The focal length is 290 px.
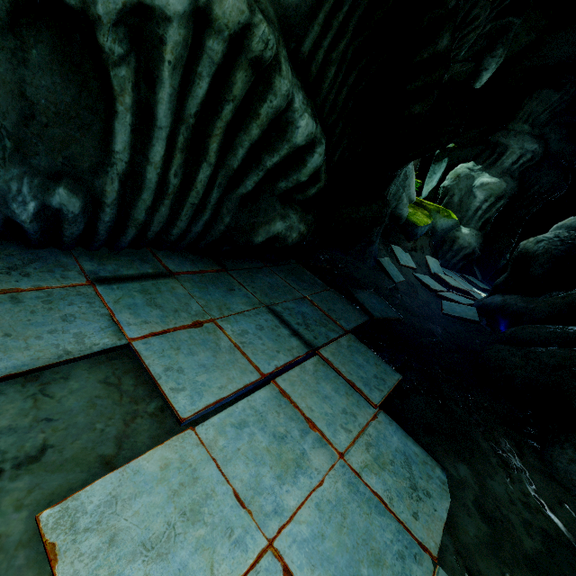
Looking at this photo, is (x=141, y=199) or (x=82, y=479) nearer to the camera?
(x=82, y=479)

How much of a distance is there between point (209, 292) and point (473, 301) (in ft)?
25.0

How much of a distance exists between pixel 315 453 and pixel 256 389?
692 mm

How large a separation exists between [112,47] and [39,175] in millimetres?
1112

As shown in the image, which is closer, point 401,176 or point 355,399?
point 355,399

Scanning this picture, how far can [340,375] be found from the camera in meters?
2.94

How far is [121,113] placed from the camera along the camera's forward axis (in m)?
2.25

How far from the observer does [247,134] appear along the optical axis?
265cm

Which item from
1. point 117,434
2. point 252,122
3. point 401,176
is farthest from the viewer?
point 401,176

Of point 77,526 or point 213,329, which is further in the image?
point 213,329

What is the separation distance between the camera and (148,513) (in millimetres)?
1455

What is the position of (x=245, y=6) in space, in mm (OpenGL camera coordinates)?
(-283, 1863, -1907)

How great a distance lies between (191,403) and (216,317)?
1.04 m

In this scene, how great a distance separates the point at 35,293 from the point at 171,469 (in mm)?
1765

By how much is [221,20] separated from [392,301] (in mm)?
5251

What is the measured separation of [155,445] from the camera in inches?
69.6

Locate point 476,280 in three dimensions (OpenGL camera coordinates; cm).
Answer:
(681, 28, -1041)

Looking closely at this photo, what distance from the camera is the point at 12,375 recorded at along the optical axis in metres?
1.73

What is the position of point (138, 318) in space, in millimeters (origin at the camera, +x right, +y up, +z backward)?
(-1287, -259, -2473)

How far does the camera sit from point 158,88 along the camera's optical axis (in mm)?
2191

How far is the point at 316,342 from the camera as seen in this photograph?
3305 millimetres

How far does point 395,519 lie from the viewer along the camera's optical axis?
1.96 m

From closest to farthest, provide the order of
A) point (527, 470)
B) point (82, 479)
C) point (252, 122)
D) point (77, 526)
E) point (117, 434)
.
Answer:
point (77, 526) < point (82, 479) < point (117, 434) < point (252, 122) < point (527, 470)
